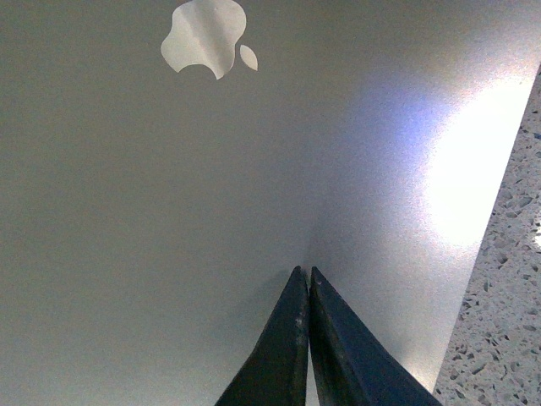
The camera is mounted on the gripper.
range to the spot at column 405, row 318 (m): 0.097
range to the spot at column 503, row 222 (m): 0.102
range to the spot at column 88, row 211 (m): 0.115
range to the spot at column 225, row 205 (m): 0.105
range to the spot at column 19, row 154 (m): 0.119
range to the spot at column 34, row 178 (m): 0.119
